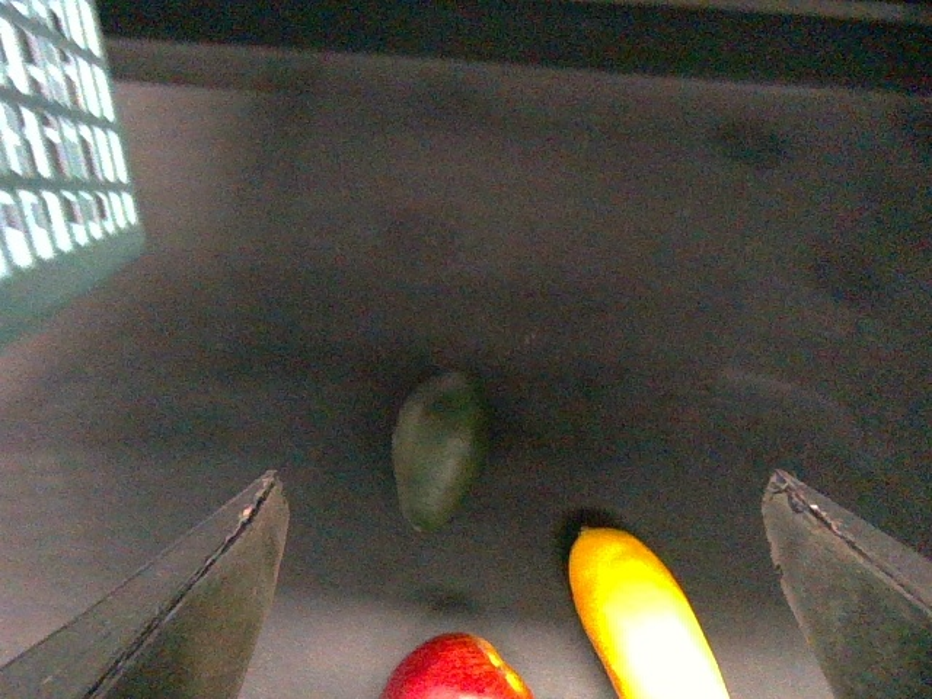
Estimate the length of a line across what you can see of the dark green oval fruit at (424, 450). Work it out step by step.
Actual size ≈ 5.6 cm
Opposite edges: (391, 450), (485, 450)
Size in the image = 485 - 391 = 94 px
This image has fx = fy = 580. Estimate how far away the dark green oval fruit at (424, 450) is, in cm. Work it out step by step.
Distance = focal length * actual size / size in the image = 580 * 5.6 / 94 = 34.6 cm
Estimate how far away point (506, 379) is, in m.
0.40
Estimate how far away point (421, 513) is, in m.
0.32
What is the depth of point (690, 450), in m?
0.38
